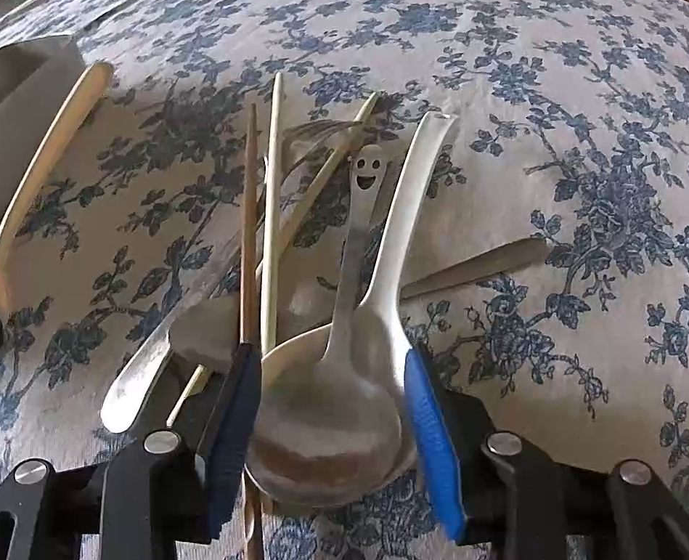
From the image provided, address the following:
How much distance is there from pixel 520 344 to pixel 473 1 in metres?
0.310

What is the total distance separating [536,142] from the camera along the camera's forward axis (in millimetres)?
206

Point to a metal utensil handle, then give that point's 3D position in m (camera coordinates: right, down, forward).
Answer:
(481, 261), at (0.053, -0.007, 0.167)

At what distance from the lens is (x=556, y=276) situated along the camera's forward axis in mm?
161

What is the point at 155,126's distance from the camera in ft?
0.768

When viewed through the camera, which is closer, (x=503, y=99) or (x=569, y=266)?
(x=569, y=266)

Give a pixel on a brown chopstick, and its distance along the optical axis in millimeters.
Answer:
[250,268], 165 millimeters

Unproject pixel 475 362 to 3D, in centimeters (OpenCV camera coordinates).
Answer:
(4.4, 2.8, 14.5)

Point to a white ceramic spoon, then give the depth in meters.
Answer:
[401,224], 0.155 meters

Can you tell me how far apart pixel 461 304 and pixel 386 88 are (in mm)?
143

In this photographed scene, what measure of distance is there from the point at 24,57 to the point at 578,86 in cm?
39.9

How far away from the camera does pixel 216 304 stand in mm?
155

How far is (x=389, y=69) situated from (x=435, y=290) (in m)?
0.158

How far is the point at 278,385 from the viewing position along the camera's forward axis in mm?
134

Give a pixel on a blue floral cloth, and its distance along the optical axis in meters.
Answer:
(590,123), 0.214 meters

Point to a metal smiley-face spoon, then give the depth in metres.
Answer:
(354,253), 0.170 metres

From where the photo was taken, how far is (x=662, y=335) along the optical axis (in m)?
0.142

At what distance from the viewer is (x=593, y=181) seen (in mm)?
190

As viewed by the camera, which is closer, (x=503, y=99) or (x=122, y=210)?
(x=122, y=210)

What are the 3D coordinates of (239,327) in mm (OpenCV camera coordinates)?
(-36, 17, 149)

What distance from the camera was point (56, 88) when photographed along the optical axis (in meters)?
0.211

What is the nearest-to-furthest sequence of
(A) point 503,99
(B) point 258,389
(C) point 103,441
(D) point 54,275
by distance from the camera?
(B) point 258,389 → (C) point 103,441 → (D) point 54,275 → (A) point 503,99
